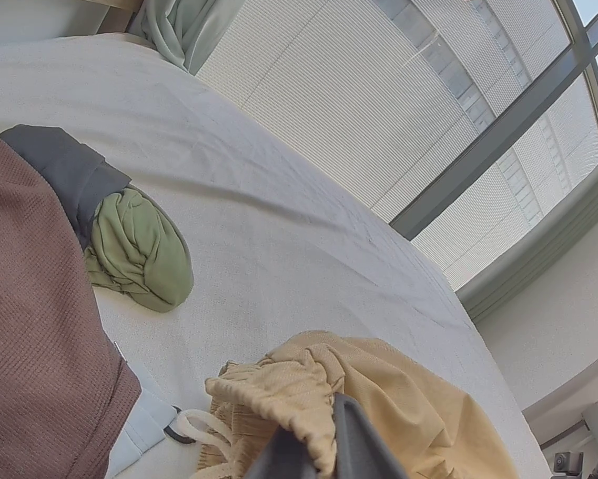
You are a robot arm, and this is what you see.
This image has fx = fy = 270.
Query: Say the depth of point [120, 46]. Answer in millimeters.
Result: 627 mm
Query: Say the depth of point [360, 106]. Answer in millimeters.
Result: 1177 mm
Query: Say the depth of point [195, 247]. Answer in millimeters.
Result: 334 mm
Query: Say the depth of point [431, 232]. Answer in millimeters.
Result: 1485 mm
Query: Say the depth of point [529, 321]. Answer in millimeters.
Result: 1509 mm
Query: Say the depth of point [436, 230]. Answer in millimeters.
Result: 1481 mm
